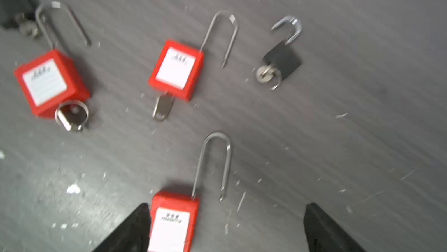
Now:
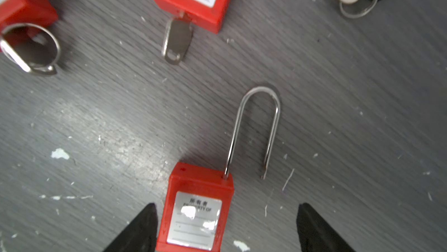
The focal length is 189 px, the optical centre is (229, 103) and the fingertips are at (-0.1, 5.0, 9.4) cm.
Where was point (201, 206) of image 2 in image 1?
[174, 218]
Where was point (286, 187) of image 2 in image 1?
[240, 207]
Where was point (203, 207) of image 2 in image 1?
[176, 220]
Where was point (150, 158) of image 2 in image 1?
[139, 189]
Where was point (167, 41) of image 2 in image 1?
[156, 108]
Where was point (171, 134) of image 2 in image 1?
[155, 170]
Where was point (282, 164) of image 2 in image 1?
[235, 189]
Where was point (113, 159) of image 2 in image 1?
[112, 191]
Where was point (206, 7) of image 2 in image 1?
[180, 88]
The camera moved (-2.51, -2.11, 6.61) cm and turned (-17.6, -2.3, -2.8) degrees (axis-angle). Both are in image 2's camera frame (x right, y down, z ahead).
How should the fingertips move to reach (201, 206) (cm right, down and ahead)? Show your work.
Same point in image 1: (174, 218)
Lens distortion: small
Without the rotation = (174, 218) rotated by (17.6, 2.3, 2.8) degrees = (185, 146)
Disparity in y = 146 − 206 = -60 px
Pixels from centre = 146 − 103 = 43 px
Depth = (focal length × move down − pixels from centre × move ahead) / disparity = (189 × (-2.11) − 43 × 6.61) / (-60) = (-398.79 − 284.23) / (-60) = -683.02 / (-60) = 11.4 cm
Right of the camera ≈ -1.7 cm
Down from the camera ≈ 5.7 cm
From the fingertips = (right, down, depth) − fingertips = (-1.7, 5.7, 11.4) − (-0.1, 5.0, 9.4) = (-1.6, 0.7, 2.0) cm
Between the fingers? maybe
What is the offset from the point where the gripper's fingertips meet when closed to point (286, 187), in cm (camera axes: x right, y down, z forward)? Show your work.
Same point in image 1: (240, 207)
Lens distortion: small, but non-square pixels can throw off triangulation
Depth ≈ 13.4 cm
Right of the camera ≈ 4.0 cm
Down from the camera ≈ 5.6 cm
From the fingertips = (right, down, depth) − fingertips = (4.0, 5.6, 13.4) − (-0.1, 5.0, 9.4) = (4.1, 0.6, 4.0) cm
Between the fingers? no
